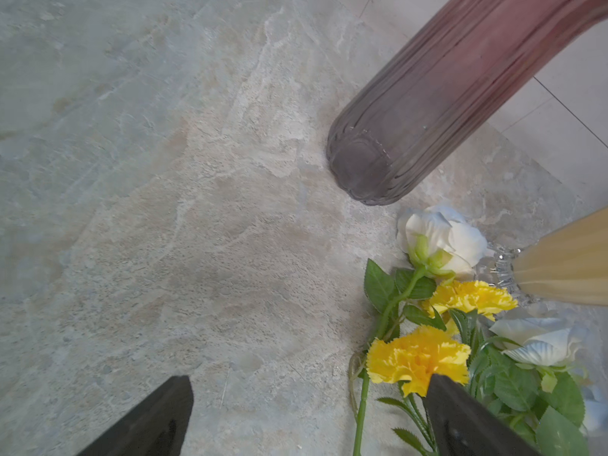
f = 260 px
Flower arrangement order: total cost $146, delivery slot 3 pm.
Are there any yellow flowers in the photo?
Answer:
Yes, there are.
Is the spot at pixel (x=110, y=402) less than 90 millimeters out from the lens?
Answer:
no
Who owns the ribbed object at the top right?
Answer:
I can't tell who owns it from the photo.
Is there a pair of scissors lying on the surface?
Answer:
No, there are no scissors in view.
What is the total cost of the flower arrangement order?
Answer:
$146
